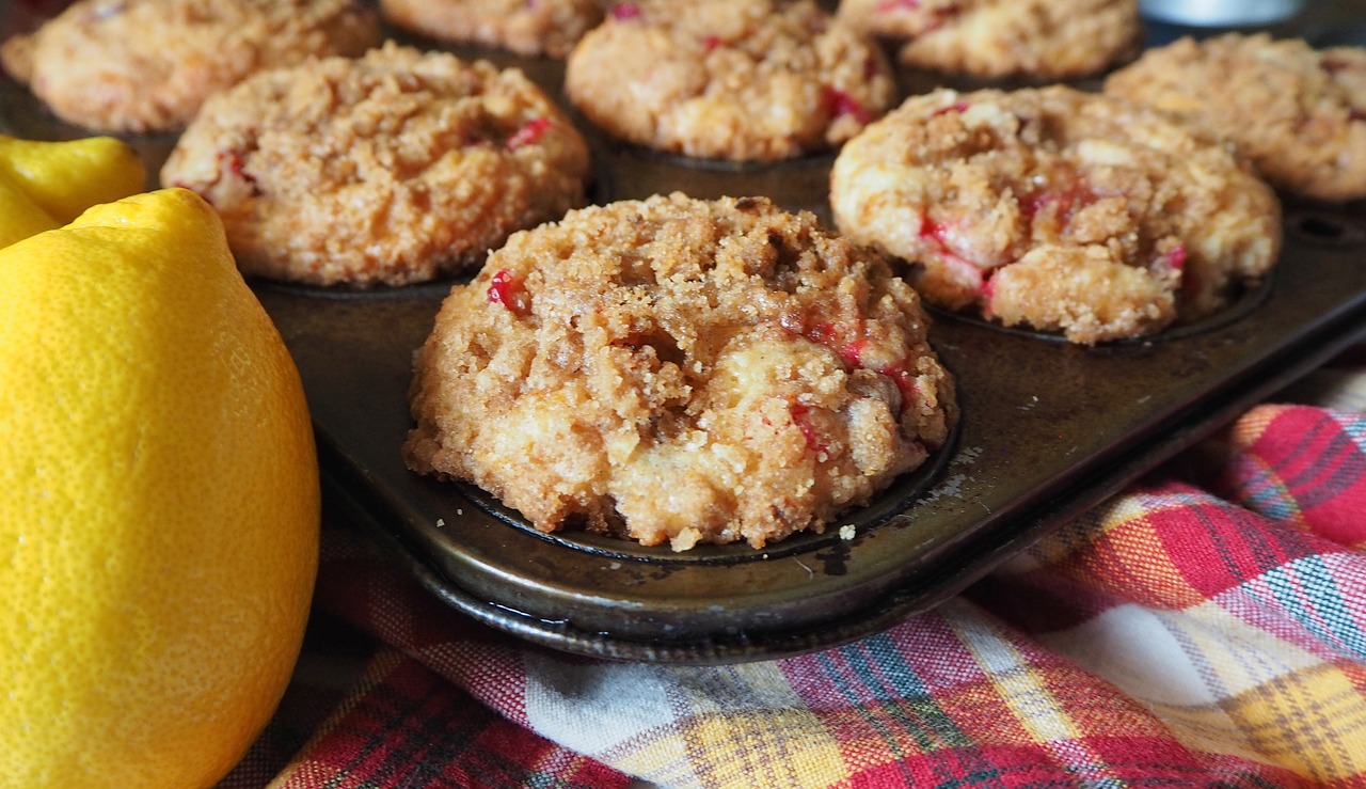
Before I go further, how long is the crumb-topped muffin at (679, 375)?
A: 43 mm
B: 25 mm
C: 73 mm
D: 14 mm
C
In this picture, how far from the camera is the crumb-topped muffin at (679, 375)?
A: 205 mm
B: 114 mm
A
